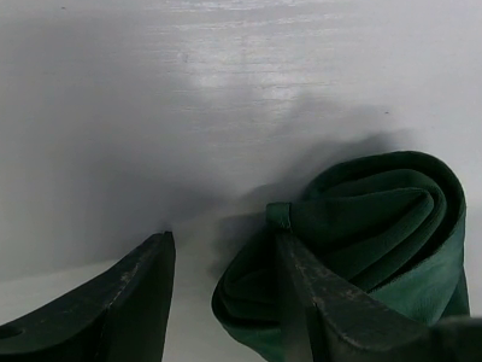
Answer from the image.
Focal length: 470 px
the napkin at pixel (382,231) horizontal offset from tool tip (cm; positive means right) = 5
